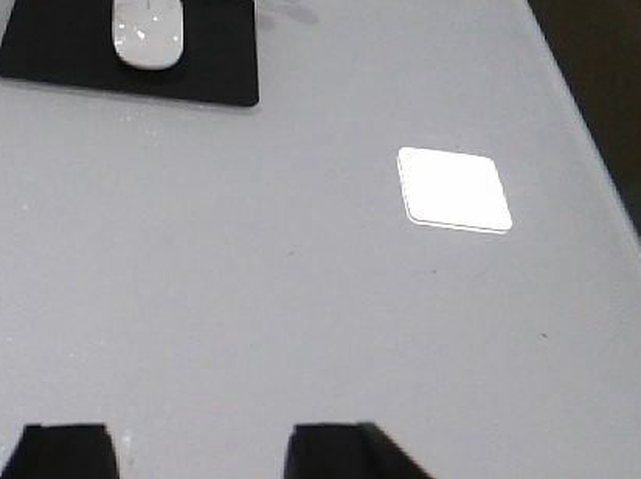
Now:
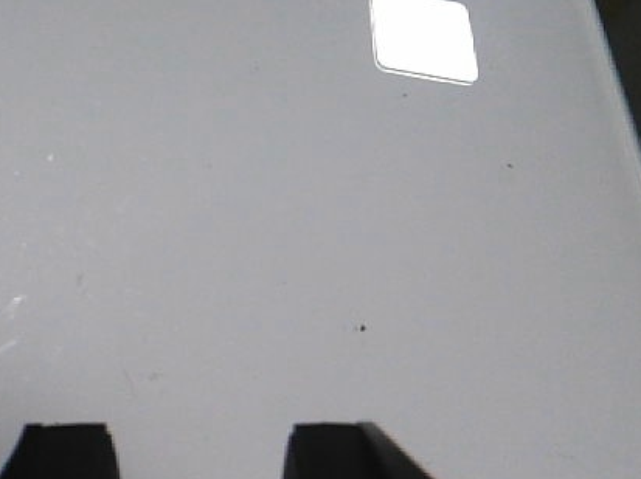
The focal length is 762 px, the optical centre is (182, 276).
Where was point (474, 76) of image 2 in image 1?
[507, 225]
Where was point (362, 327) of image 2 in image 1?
out of view
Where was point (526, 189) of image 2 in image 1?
[574, 335]
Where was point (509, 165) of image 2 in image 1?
[553, 311]
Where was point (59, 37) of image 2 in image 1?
[106, 214]
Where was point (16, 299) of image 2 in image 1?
hidden
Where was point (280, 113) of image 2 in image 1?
[318, 272]
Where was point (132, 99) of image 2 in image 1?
[175, 267]
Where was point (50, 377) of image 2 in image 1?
out of view
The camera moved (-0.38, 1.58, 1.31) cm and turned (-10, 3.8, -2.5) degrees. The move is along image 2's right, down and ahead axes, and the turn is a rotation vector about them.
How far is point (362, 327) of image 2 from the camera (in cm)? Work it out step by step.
In image 1: out of view, so can't triangulate
Estimated depth ≈ 40.4 cm
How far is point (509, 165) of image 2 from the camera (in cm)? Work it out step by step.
In image 1: (553, 311)
Lens distortion: small
With the camera's turn undone = (553, 311) rotated by (10, -3.8, 2.5) degrees = (495, 193)
Parallax in y = 193 − 165 = 28 px
Pixels from centre = 193 − 276 = -83 px
Depth = (focal length × move down − pixels from centre × move ahead) / parallax = (762 × 1.58 − (-83) × 1.31) / 28 = (1203.96 − (-108.73)) / 28 = 1312.69 / 28 = 46.9 cm
